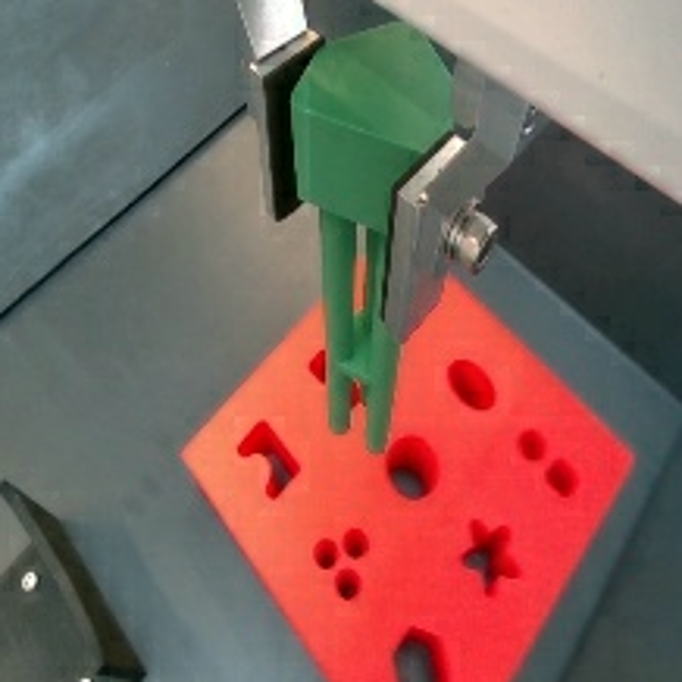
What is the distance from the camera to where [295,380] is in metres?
0.371

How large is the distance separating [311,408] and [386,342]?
18.8cm

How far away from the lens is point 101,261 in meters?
0.473

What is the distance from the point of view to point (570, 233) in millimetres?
424

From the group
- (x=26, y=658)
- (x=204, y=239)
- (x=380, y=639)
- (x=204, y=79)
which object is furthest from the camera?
(x=204, y=79)

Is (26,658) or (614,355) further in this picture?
(614,355)

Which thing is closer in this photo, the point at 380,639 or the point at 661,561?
the point at 380,639

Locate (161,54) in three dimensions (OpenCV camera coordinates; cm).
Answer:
(-19.1, -22.8, 50.8)

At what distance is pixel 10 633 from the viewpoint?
1.118 feet

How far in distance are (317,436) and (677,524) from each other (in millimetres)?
269

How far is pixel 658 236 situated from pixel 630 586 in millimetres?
196

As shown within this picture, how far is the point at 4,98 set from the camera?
439 mm

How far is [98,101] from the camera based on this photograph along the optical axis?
1.573 feet

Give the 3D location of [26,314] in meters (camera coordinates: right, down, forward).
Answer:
(-0.298, -0.019, 0.449)

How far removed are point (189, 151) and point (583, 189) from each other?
390mm

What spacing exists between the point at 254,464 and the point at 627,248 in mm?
319

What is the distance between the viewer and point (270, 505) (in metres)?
0.335

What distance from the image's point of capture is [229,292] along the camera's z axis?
1.512ft

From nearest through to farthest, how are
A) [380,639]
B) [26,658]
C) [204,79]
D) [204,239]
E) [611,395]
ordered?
1. [380,639]
2. [26,658]
3. [611,395]
4. [204,239]
5. [204,79]

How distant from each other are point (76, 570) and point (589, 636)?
36.4cm

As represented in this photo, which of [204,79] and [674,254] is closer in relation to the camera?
[674,254]

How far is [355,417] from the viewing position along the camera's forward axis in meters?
0.359

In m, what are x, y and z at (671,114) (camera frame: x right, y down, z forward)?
(0.041, -0.021, 0.062)
